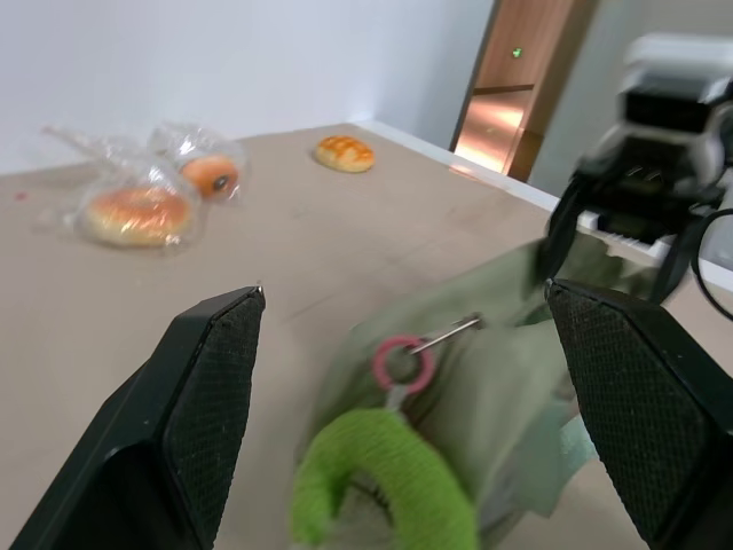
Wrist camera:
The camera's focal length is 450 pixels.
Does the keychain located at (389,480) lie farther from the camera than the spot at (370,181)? no
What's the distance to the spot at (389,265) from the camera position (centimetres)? 49.9 centimetres
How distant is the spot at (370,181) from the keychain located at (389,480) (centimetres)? 58.9 centimetres
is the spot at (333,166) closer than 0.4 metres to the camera no
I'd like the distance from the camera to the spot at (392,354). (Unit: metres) 0.183 metres
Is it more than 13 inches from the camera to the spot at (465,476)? no
